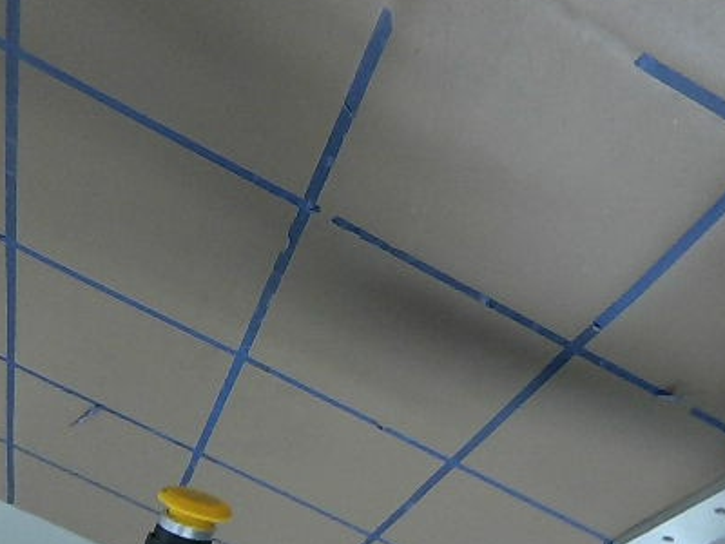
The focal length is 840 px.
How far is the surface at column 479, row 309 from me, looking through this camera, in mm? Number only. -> 669
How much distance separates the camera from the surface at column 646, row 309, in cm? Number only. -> 60.6
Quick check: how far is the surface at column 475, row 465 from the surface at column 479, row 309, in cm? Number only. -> 23.5
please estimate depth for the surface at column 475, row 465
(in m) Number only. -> 0.835
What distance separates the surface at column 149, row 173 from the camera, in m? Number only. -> 0.687
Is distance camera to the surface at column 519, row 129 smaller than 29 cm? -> no
